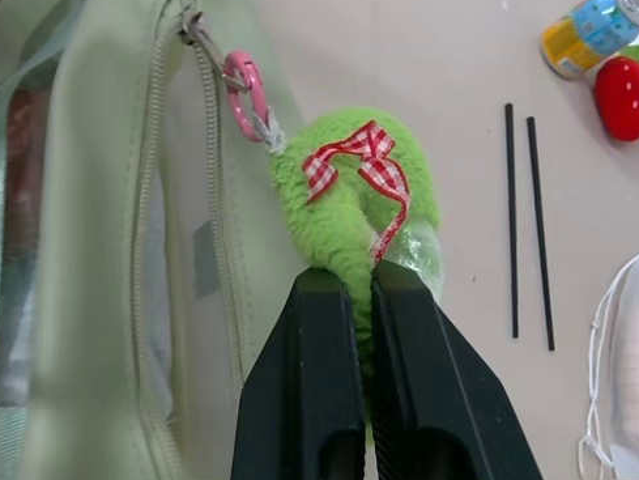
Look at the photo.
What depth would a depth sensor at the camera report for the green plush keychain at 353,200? Around 9.8cm.
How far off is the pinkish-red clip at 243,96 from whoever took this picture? Around 12.1cm.
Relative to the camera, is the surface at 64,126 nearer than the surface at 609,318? Yes.
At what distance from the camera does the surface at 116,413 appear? Around 10.5cm.
